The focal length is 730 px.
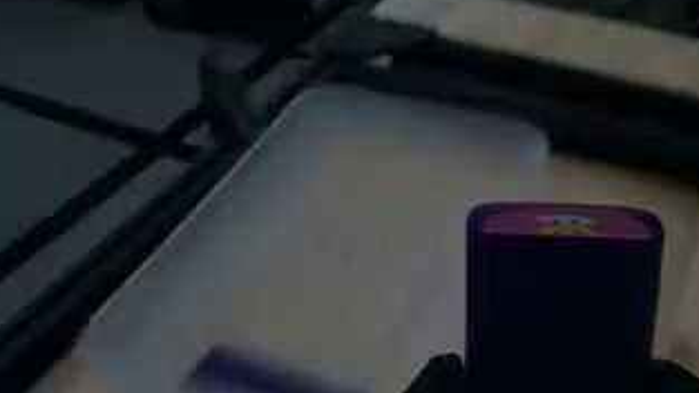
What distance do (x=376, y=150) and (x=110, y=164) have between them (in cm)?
162.5

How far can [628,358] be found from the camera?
86 millimetres

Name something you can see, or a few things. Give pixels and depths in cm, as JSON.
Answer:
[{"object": "dark purple block", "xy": [561, 356], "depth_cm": 8.7}]

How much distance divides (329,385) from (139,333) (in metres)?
0.07

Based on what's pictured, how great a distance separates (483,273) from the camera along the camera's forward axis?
8.8 centimetres

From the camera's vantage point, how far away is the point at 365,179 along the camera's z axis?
38.9 cm

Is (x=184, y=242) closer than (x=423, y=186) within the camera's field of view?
Yes

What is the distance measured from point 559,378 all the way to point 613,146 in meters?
0.35

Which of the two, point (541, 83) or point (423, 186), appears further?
point (541, 83)

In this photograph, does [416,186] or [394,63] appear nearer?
[416,186]

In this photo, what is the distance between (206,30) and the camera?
2381 millimetres

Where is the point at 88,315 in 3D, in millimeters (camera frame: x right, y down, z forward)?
(-117, 55, 352)

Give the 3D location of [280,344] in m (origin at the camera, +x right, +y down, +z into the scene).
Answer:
(-0.029, 0.065, 0.323)

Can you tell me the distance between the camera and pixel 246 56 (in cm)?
226.7

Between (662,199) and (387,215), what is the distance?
157mm

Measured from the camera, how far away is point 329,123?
14.94 inches

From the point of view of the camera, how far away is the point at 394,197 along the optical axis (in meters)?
0.38

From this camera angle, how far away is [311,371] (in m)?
0.31
